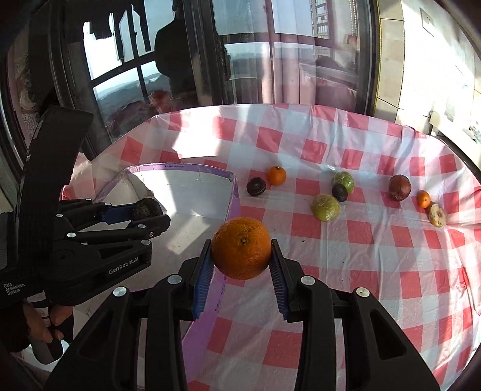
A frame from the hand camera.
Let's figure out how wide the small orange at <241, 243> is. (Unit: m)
0.035 m
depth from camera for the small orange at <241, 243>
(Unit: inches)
3.9 in
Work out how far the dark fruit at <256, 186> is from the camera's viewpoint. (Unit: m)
0.391 m
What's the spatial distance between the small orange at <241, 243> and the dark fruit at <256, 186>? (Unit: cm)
29.8 cm
